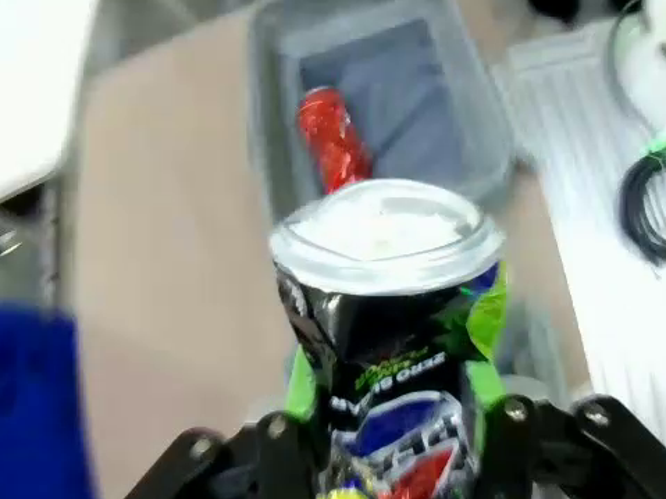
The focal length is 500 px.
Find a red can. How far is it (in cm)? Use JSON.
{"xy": [324, 123], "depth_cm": 51.0}
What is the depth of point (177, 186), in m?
0.597
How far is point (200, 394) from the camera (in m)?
0.514
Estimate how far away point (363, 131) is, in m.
0.542
